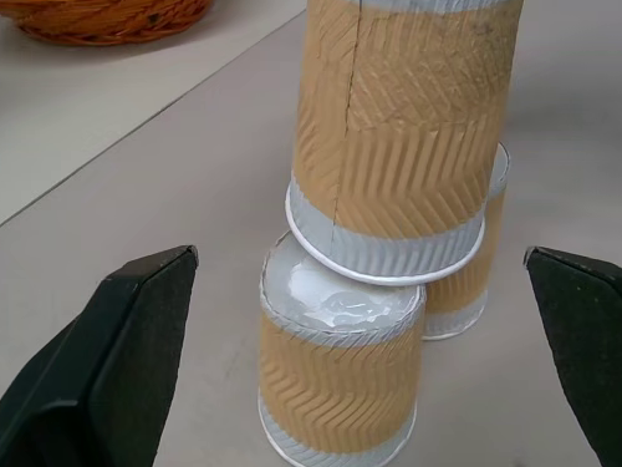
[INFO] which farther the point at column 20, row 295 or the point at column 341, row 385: the point at column 20, row 295
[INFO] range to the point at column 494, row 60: 11.8 centimetres
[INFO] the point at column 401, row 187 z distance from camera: 13.1 centimetres
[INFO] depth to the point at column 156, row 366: 7.9 centimetres
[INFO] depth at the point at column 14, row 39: 45.6 centimetres
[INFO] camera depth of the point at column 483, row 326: 23.8 centimetres
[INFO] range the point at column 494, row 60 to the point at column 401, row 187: 3.8 centimetres
